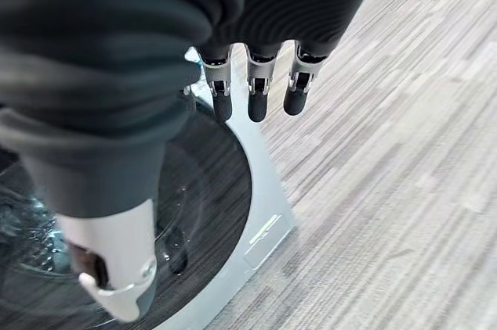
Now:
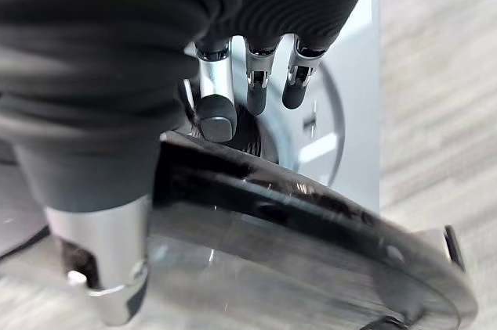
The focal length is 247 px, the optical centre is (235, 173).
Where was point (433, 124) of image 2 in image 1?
[312, 130]
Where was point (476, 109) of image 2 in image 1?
[336, 113]
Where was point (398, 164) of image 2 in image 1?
[297, 166]
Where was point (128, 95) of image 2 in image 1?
on the gripper
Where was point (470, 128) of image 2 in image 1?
[336, 127]
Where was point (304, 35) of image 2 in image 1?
on the gripper
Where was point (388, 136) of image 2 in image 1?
[284, 146]
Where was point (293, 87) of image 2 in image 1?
on the gripper
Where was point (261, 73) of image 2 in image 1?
on the gripper
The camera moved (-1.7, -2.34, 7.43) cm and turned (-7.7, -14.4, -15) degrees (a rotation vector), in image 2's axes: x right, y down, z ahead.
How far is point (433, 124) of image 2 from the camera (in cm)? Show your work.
Match in image 1: (312, 130)
Lens distortion: small
With the camera's turn undone = (312, 130) rotated by (7.7, 14.4, 15) degrees = (406, 121)
Parallax in x = 406 - 433 = -27 px
Pixels from centre = 406 - 235 = 171 px
Depth = (focal length * move right - pixels from centre * move ahead) / parallax = (247 * (-1.7) - 171 * 7.43) / (-27) = (-419.9 - 1270.53) / (-27) = -1690.43 / (-27) = 62.6 cm
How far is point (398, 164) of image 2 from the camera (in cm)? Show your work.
Match in image 1: (297, 166)
Lens distortion: small
With the camera's turn undone = (297, 166) rotated by (7.7, 14.4, 15) degrees = (374, 157)
Parallax in x = 374 - 398 = -24 px
Pixels from centre = 374 - 235 = 139 px
Depth = (focal length * move right - pixels from centre * move ahead) / parallax = (247 * (-1.7) - 139 * 7.43) / (-24) = (-419.9 - 1032.77) / (-24) = -1452.67 / (-24) = 60.5 cm
